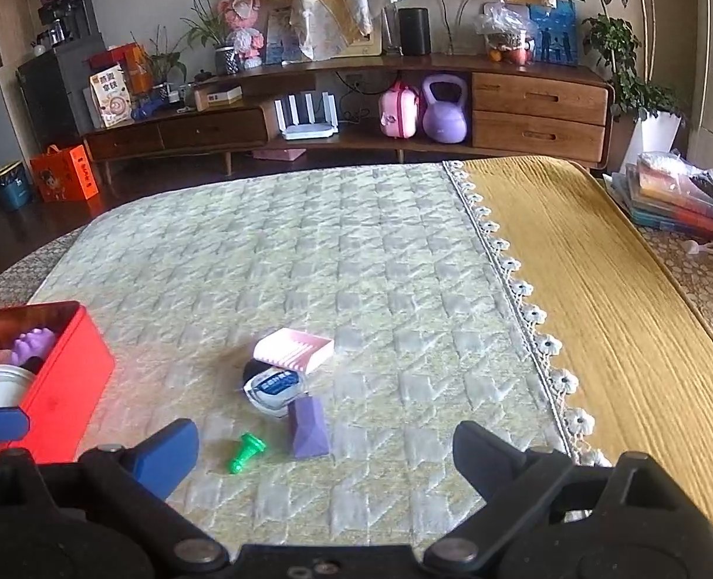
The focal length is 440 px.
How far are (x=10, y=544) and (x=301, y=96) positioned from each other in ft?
6.421

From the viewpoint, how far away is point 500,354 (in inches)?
11.82

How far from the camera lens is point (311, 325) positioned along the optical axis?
342 millimetres

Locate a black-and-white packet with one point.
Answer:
(274, 386)

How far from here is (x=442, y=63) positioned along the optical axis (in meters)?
1.480

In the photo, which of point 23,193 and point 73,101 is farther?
point 23,193

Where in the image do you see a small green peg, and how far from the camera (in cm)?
[246, 452], 24.1 cm

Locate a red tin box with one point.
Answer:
(61, 392)

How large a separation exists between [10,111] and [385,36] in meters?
2.382

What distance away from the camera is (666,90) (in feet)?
4.001

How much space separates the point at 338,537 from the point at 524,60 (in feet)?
5.571

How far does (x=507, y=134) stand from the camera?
1473mm

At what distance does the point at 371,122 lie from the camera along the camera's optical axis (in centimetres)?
182.7

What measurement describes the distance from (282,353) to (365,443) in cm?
8.6

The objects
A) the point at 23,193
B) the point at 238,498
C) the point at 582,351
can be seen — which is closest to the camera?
the point at 238,498

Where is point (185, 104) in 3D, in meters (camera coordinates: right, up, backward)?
(-0.807, 0.908, -1.867)

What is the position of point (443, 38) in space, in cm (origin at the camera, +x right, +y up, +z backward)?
(38.6, 108.0, -163.2)

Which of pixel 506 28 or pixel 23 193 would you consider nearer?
pixel 506 28

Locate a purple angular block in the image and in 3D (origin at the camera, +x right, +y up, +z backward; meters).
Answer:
(309, 427), at (-0.027, -0.080, -0.245)

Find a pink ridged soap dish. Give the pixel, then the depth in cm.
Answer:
[294, 351], 29.8 cm

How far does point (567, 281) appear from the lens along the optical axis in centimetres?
36.2

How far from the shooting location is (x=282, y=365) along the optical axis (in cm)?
28.5

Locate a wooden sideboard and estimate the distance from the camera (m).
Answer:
[540,100], 1.356 m
